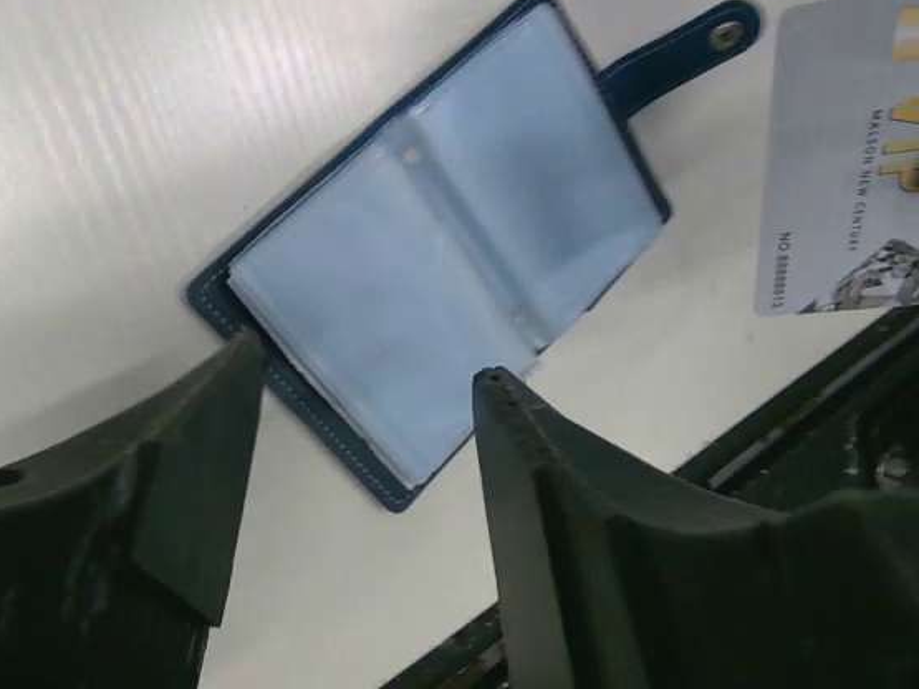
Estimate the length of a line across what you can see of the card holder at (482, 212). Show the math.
Actual span ≈ 18.6 cm
Edges: (288, 404), (677, 30)
Span in the image = sqrt((677 - 288)^2 + (404 - 30)^2) = 540 px
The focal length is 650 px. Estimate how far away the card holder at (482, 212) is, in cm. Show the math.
Distance = focal length * actual span / span in the image = 650 * 18.6 / 540 = 22.4 cm
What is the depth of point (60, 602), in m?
0.065
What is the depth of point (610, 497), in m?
0.073
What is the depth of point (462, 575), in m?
0.237
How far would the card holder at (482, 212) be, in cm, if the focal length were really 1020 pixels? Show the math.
Distance = focal length * actual span / span in the image = 1020 * 18.6 / 540 = 35.1 cm
